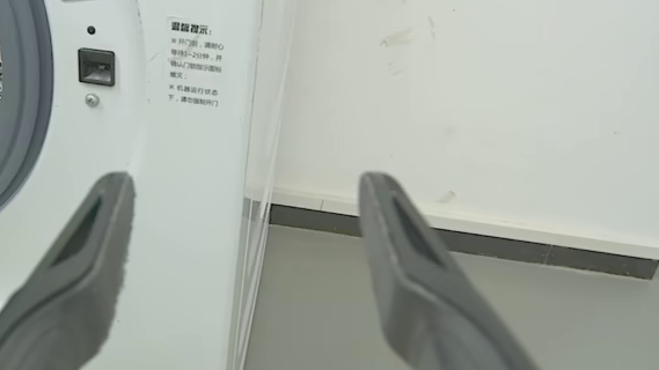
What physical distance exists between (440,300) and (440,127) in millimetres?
921

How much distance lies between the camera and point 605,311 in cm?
102.1

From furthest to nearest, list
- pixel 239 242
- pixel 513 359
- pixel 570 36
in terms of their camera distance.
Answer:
pixel 570 36 → pixel 239 242 → pixel 513 359

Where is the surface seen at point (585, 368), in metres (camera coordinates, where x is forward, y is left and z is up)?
(0.896, -0.362, -0.263)

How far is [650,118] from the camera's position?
973mm

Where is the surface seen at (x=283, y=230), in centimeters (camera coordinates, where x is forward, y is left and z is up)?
(106.5, 8.8, -8.3)

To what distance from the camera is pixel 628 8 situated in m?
0.893

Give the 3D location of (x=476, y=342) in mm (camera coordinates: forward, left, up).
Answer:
(81, -19, -21)

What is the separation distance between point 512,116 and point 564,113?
78 mm

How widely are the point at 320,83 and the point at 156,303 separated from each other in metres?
0.622

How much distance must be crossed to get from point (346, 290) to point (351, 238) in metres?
0.152

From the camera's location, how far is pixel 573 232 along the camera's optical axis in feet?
3.514

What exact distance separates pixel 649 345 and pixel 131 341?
2.768ft

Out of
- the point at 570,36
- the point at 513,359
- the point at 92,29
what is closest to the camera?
the point at 513,359

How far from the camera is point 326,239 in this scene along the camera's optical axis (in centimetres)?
106.7

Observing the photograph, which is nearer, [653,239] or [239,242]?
[239,242]

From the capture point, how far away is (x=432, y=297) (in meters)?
0.088

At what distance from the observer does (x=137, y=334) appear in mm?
413

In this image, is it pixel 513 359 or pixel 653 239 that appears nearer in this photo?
pixel 513 359

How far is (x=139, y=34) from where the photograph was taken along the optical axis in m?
0.313

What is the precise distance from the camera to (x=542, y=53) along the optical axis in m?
0.925

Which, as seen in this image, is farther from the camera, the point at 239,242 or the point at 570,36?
the point at 570,36
